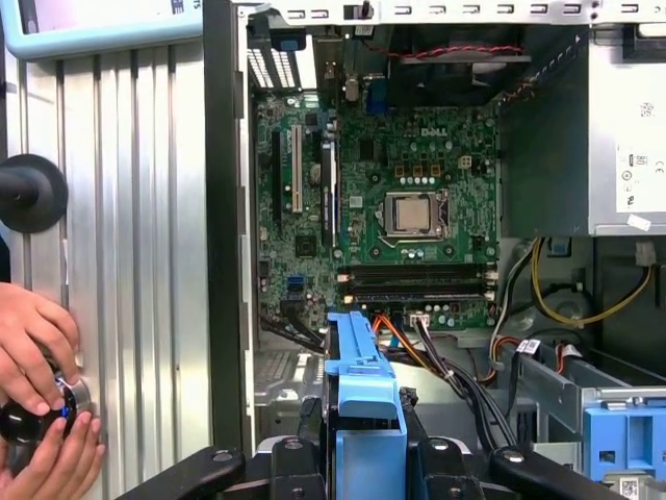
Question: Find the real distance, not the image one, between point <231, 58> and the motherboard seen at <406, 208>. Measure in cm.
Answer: 22.1 cm

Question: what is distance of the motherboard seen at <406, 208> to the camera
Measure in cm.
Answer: 41.5 cm

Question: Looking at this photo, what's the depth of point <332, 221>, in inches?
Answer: 13.8 in

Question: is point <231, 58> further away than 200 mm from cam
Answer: yes

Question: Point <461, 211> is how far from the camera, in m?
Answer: 0.421 m

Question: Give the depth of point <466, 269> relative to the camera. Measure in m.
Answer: 0.416 m

